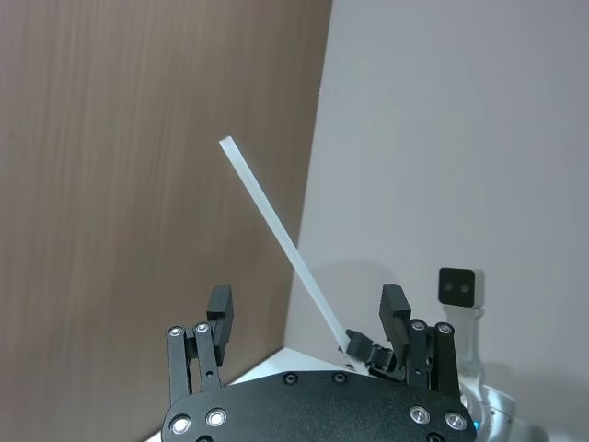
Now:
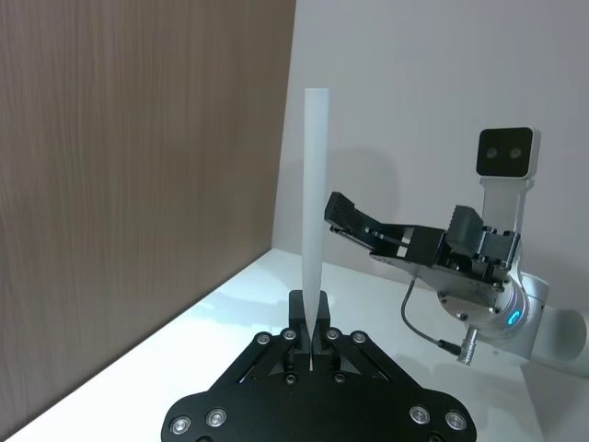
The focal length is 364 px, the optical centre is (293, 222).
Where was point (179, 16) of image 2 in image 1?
[219, 165]
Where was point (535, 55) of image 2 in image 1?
[507, 193]
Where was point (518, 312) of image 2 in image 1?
[477, 423]
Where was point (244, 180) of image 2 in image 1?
[261, 285]
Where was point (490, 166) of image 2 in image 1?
[448, 296]
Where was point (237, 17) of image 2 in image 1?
[264, 159]
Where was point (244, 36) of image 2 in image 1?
[268, 172]
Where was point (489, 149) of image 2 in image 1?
[446, 283]
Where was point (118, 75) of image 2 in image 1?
[170, 211]
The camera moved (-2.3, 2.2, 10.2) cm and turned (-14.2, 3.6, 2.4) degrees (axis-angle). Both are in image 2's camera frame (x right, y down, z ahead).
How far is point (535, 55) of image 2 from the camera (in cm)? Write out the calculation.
Match in image 1: (507, 193)
Lens distortion: small
With the camera's turn undone = (507, 193) rotated by (14.2, -3.6, -2.4) degrees = (484, 92)
Parallax in x = 484 - 535 = -51 px
Pixels from centre = 484 - 293 = 191 px
Depth = (focal length · move right - pixels from centre · move ahead) / parallax = (364 · (-2.3) - 191 · 10.2) / (-51) = (-837.2 - 1948.2) / (-51) = -2785.4 / (-51) = 54.6 cm
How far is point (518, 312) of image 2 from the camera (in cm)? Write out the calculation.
Match in image 1: (477, 423)
Lens distortion: small
With the camera's turn undone = (477, 423) rotated by (14.2, -3.6, -2.4) degrees = (439, 308)
Parallax in x = 439 - 518 = -79 px
Pixels from centre = 439 - 293 = 146 px
Depth = (focal length · move right - pixels from centre · move ahead) / parallax = (364 · (-2.3) - 146 · 10.2) / (-79) = (-837.2 - 1489.2) / (-79) = -2326.4 / (-79) = 29.4 cm
